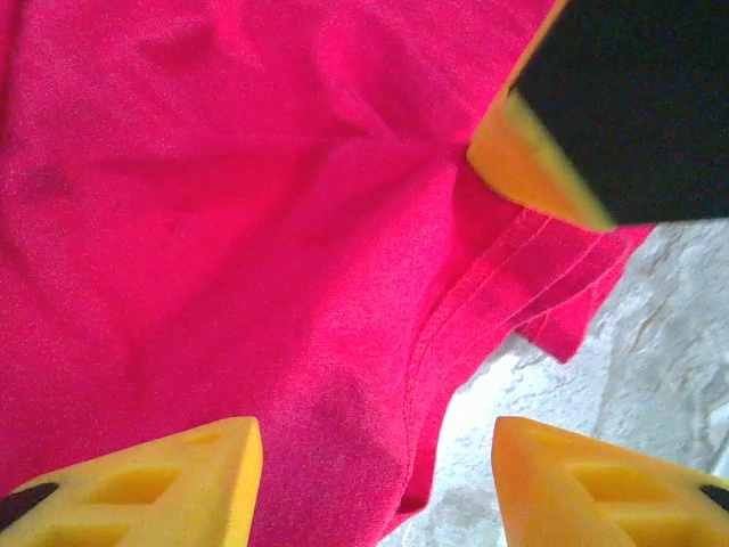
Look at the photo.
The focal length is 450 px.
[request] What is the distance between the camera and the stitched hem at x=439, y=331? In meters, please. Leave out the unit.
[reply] 0.145
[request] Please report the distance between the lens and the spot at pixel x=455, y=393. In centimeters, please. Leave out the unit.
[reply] 17.1
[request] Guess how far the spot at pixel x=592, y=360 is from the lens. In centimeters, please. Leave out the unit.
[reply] 19.4
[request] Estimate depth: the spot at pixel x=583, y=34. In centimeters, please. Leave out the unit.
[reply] 6.8
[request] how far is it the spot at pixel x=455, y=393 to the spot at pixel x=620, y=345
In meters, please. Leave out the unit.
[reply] 0.087
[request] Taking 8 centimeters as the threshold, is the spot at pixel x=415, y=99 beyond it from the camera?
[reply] Yes
